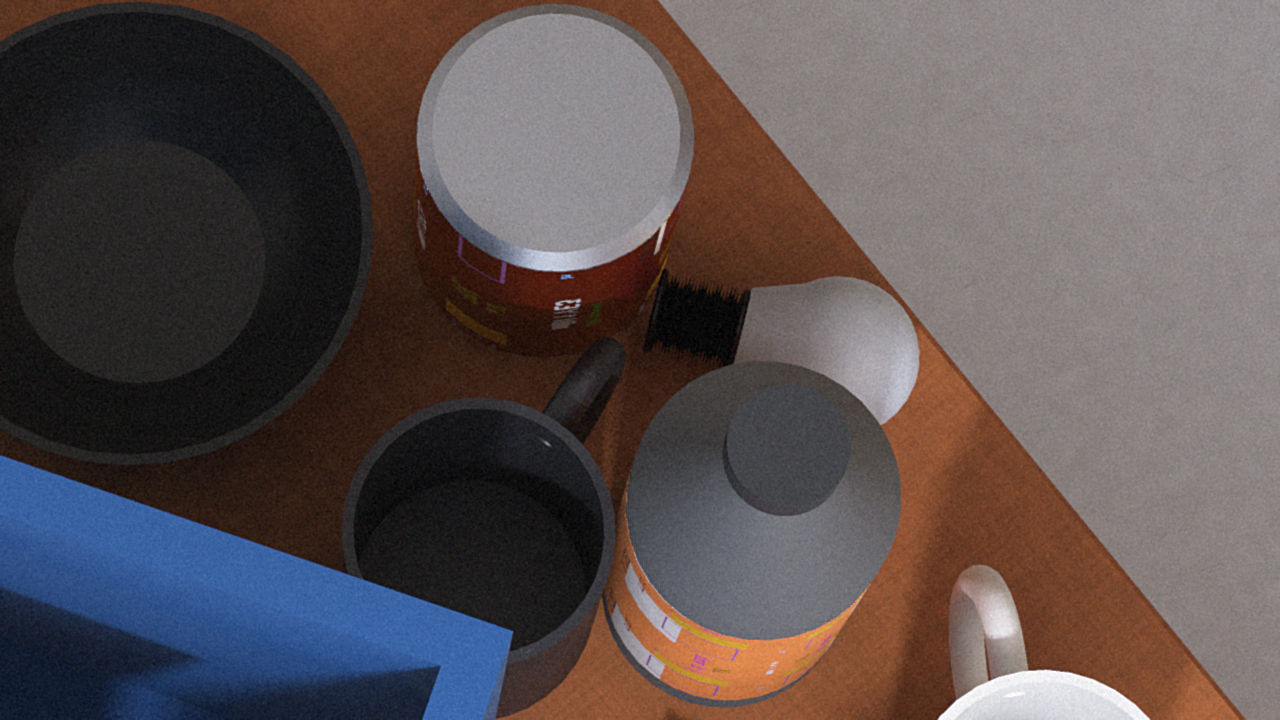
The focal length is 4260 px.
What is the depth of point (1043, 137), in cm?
195.1
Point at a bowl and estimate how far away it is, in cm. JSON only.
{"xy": [168, 232], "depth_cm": 122.7}
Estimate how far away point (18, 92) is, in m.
1.213
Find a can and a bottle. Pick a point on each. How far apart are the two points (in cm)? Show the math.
Can: at (549, 178), depth: about 112.8 cm
Bottle: at (749, 532), depth: about 104.9 cm
Offset across the image: about 10.4 cm
Depth offset = 112.8 - 104.9 = 7.9 cm
Straight-line distance = sqrt(offset across the image^2 + depth offset^2) = sqrt(10.4^2 + 7.9^2) = 13.1 cm
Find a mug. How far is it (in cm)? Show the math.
Location: (496, 519)
Edges: (343, 516), (615, 531)
Size in the image = sqrt((615 - 343)^2 + (531 - 516)^2) = 272 px
Real size: about 7.1 cm
Distance from the camera = focal length * real size / size in the image = 4260 * 7.1 / 272 = 111.2 cm
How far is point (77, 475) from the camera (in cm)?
121.3
